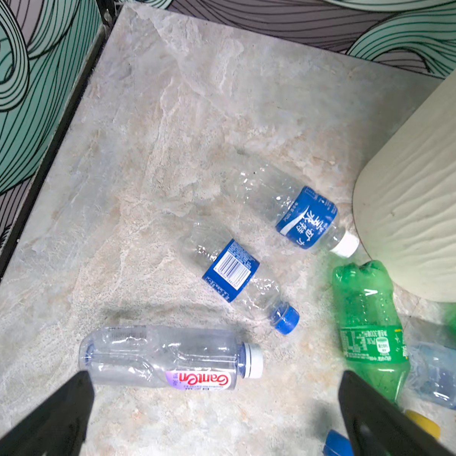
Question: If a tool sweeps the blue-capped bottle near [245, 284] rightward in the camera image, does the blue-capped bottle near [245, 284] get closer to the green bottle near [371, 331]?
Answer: yes

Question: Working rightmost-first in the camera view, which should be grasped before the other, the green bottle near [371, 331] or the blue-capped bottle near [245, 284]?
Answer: the green bottle

